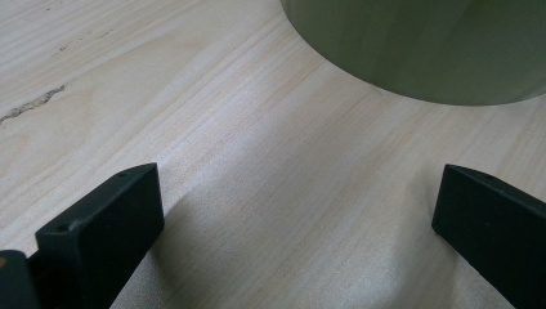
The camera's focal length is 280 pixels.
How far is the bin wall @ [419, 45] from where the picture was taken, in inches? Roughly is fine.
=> 4in.
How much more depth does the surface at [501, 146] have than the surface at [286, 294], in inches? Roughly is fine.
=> 1in.
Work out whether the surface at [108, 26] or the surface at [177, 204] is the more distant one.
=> The surface at [108, 26].
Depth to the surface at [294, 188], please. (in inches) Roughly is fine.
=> 4in.
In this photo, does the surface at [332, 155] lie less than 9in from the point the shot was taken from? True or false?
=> True.
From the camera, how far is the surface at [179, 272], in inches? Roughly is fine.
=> 4in.
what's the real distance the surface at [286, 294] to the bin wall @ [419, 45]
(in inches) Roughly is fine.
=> 4in.
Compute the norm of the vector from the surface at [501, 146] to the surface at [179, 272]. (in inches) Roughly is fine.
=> 5in.
